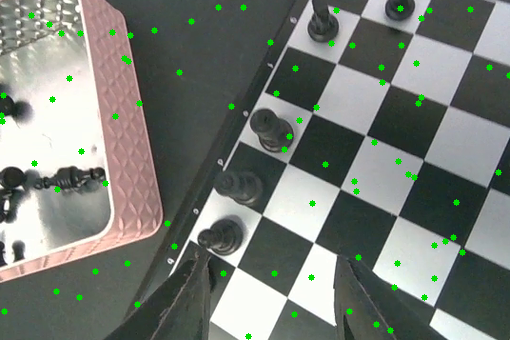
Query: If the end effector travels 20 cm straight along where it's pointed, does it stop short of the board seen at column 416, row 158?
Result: No.
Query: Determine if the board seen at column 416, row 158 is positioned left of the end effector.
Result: No.
